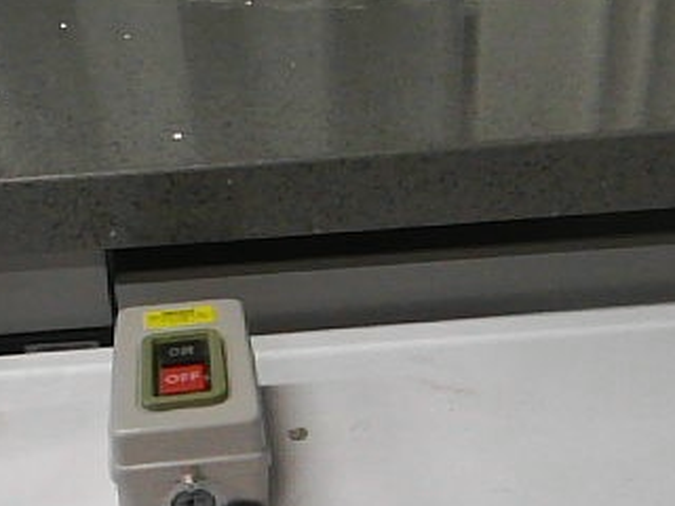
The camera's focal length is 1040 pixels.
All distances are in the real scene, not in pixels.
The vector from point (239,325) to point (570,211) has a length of 18 cm.
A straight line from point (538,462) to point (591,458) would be 2 cm long.
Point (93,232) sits 49 cm from the camera.
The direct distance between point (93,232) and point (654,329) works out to 28 cm.
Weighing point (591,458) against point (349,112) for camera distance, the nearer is point (591,458).
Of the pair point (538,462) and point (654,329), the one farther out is point (654,329).
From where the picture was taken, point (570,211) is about 51 cm away.
